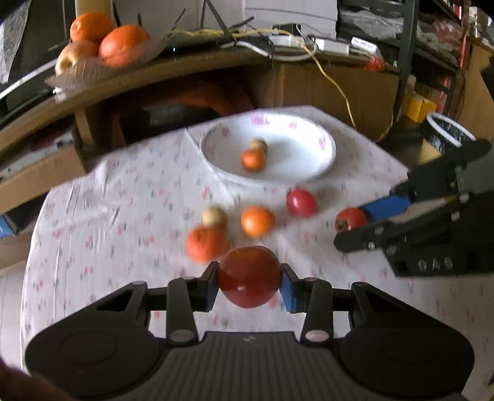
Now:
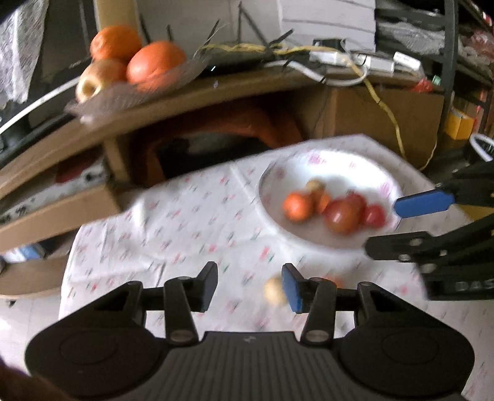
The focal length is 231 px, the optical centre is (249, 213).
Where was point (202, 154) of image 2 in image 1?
[161, 125]
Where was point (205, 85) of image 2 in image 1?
[165, 62]
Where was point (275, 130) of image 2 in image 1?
[227, 102]
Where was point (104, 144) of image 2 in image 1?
[74, 114]
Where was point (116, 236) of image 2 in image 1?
[81, 192]
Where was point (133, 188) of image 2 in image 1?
[98, 154]
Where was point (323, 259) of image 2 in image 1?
[259, 196]
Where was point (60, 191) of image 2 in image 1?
[34, 158]
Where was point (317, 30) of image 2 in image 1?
[278, 17]
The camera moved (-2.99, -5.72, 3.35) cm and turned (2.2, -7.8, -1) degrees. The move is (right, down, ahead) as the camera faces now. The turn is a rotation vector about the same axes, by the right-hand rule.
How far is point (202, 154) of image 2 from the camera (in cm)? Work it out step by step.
Match in image 1: (161, 125)
Lens distortion: too large to triangulate
Depth: about 44.7 cm
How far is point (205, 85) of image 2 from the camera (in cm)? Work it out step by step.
Match in image 1: (165, 62)
Lens distortion: too large to triangulate
Depth: about 30.5 cm
